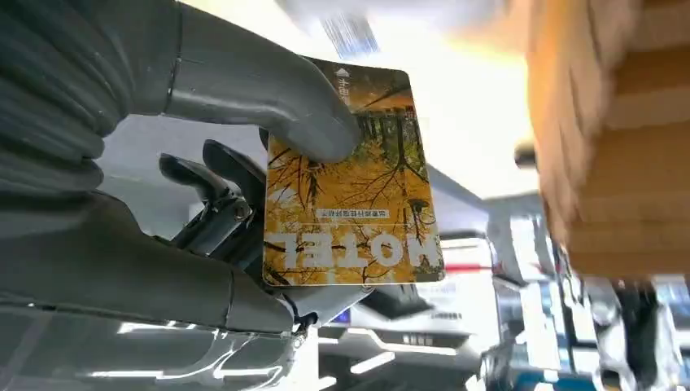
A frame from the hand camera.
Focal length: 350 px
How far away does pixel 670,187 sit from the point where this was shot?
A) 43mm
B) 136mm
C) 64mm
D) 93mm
B

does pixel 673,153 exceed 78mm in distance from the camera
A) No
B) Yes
B

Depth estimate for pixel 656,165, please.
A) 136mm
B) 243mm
A

